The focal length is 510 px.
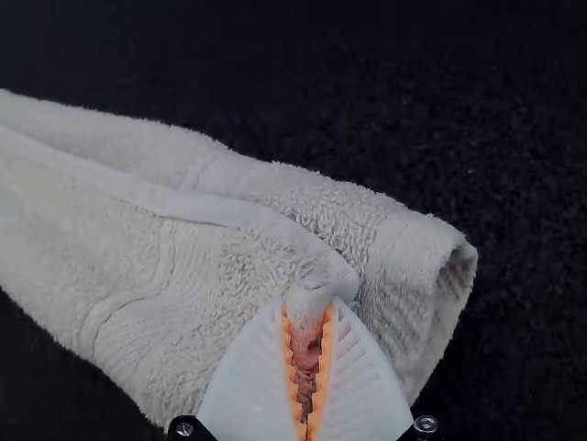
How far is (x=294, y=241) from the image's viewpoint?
131mm

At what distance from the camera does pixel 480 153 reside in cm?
15.0

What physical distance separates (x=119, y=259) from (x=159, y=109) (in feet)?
0.274

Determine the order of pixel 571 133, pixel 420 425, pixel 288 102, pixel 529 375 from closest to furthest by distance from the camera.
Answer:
1. pixel 420 425
2. pixel 529 375
3. pixel 571 133
4. pixel 288 102

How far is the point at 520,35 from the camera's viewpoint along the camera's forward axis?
163 mm

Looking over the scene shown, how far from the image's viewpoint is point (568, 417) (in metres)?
0.109

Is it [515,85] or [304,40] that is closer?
[515,85]

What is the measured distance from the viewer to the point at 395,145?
0.162 meters

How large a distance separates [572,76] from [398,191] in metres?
0.080

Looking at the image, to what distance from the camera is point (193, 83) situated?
0.695ft

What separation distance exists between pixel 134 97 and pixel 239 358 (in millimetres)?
159

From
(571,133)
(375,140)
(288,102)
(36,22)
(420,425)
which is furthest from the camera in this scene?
(36,22)

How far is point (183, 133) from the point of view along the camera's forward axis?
0.178 m

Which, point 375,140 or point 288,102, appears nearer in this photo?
point 375,140

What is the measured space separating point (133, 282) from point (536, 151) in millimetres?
134

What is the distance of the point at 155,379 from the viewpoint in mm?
129

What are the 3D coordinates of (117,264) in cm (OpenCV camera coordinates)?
(-6.0, 1.1, 15.8)

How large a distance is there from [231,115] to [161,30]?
90 mm

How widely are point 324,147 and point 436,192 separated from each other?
0.043m

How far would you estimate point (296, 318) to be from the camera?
0.121 m

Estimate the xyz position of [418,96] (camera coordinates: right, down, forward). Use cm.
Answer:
(4.1, -4.6, 16.7)

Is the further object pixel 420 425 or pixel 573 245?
pixel 573 245

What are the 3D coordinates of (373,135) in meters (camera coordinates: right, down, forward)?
(0.025, -0.031, 0.167)
